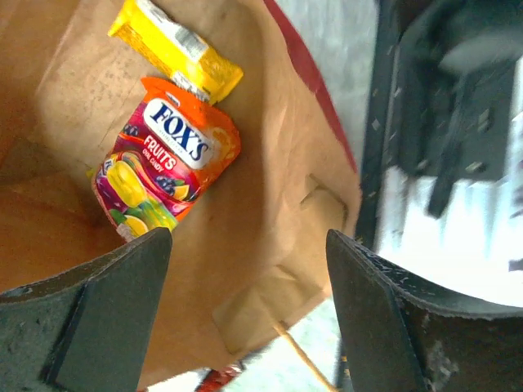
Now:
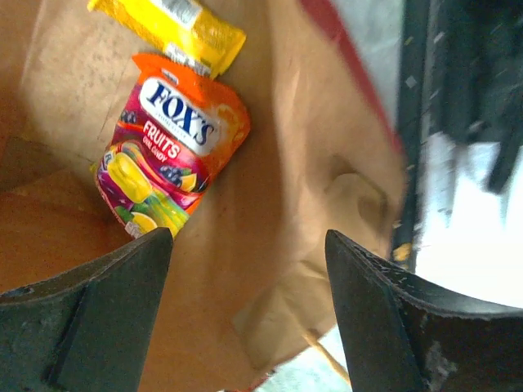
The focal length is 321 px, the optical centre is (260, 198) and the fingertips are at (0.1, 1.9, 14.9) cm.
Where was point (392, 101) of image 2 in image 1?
[360, 138]
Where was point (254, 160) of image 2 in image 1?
[241, 177]
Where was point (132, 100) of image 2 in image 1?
[136, 116]
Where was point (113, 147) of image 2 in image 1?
[113, 155]
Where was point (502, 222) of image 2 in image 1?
[440, 241]
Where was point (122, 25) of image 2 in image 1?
[136, 51]
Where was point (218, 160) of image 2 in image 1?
[210, 174]
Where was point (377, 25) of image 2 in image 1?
[352, 77]
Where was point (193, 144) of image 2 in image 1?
[188, 159]
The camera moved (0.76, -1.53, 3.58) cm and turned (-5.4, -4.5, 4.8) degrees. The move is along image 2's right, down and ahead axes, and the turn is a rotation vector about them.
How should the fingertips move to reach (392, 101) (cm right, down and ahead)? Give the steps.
In image 1: (360, 138)
Lens distortion: small
Corrected for the turn = (360, 138) rotated by (5.4, 4.5, -4.8) degrees = (384, 94)
Parallax in x = 384 − 392 = -8 px, too small to triangulate
Depth ≈ 22.2 cm
Right of the camera = (x − centre x) × depth / focal length = (392 − 260) × 22.2 / 321 = 9.1 cm
Down from the camera = (y − centre y) × depth / focal length = (101 − 198) × 22.2 / 321 = -6.7 cm
From the fingertips = (right, down, depth) − fingertips = (9.1, -6.7, 22.2) − (0.1, 1.9, 14.9) = (9.0, -8.6, 7.3) cm
Is that point where the fingertips would close? no
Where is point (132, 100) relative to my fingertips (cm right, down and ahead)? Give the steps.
In image 1: (136, 116)
Lens distortion: small
Corrected for the turn = (136, 116) rotated by (5.4, 4.5, -4.8) degrees = (154, 95)
Parallax in x = 154 − 132 = 22 px
Pixels from centre = 154 − 260 = -106 px
Depth = (focal length × move right − pixels from centre × move ahead) / parallax = (321 × 0.76 − (-106) × 3.58) / 22 = (243.96 − (-379.48)) / 22 = 623.44 / 22 = 28.3 cm
Right of the camera = (x − centre x) × depth / focal length = (132 − 260) × 28.3 / 321 = -11.3 cm
Down from the camera = (y − centre y) × depth / focal length = (100 − 198) × 28.3 / 321 = -8.6 cm
From the fingertips = (right, down, depth) − fingertips = (-11.3, -8.6, 28.3) − (0.1, 1.9, 14.9) = (-11.4, -10.5, 13.4) cm
Is that point where the fingertips would close? no
